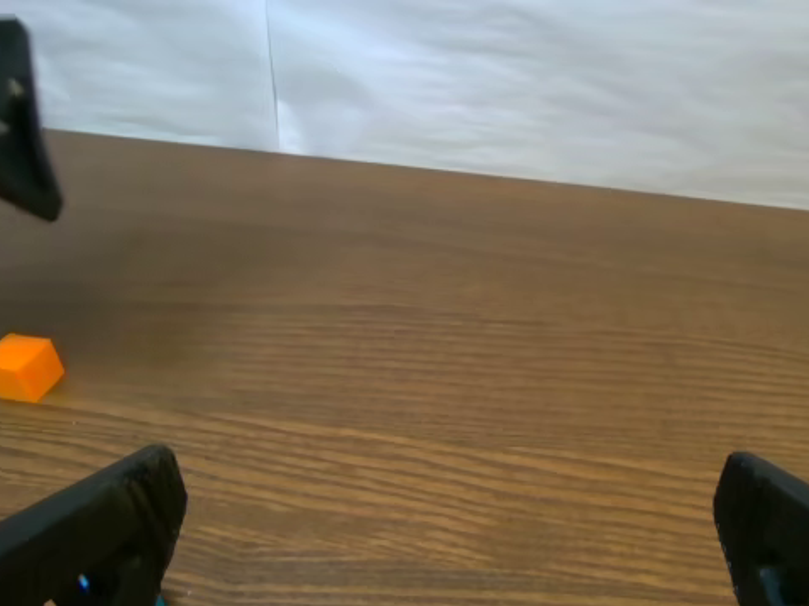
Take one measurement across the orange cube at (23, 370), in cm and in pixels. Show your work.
Real size ~ 3.8 cm
Edge pixels: (0, 342), (43, 394)
Size in pixels = sqrt((43 - 0)**2 + (394 - 342)**2) = 67 px
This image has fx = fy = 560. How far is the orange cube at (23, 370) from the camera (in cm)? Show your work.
Distance from the camera = focal length * real size / size in pixels = 560 * 3.8 / 67 = 31.8 cm
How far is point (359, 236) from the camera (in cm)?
49.5
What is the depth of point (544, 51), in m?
0.545
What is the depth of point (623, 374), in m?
0.370
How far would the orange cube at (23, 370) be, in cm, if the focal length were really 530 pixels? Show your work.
Distance from the camera = focal length * real size / size in pixels = 530 * 3.8 / 67 = 30.1 cm
